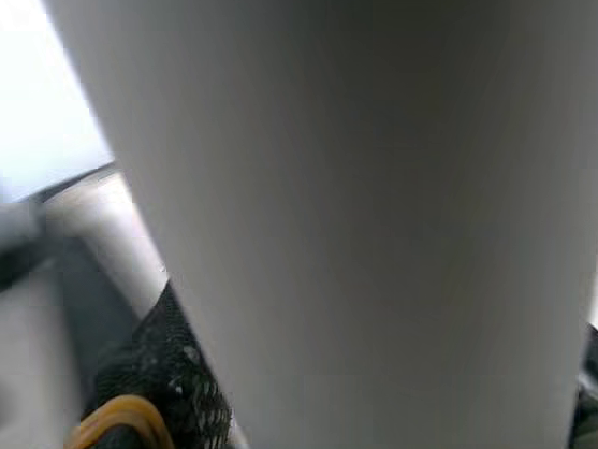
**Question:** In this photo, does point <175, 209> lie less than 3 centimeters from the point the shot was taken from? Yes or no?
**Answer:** No

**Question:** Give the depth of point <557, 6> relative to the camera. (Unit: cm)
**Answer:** About 3.7 centimeters

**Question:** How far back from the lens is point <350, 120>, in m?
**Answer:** About 0.042 meters

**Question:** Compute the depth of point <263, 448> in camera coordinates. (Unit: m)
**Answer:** About 0.066 meters

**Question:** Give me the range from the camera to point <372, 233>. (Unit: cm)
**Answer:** About 4.6 centimeters

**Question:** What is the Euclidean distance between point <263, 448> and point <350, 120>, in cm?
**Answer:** About 5.1 centimeters

